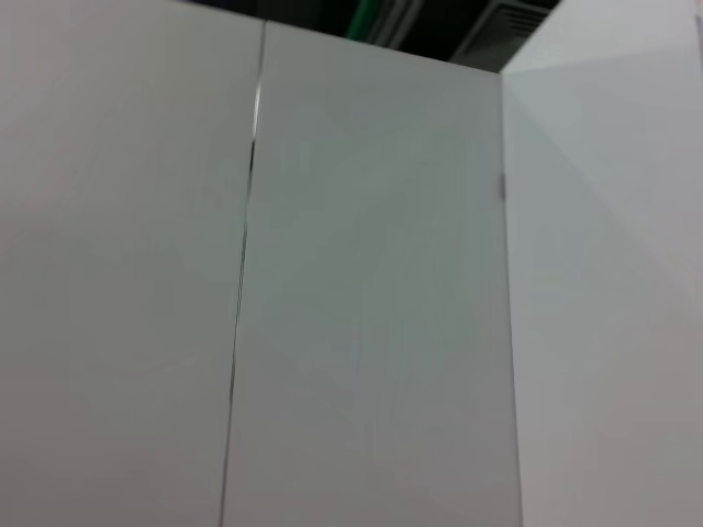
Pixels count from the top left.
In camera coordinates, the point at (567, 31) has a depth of 900 mm.
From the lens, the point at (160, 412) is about 778 mm away.
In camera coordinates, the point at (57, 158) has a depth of 838 mm.
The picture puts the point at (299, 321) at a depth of 857 mm.
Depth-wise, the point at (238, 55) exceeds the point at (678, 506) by 272 mm.
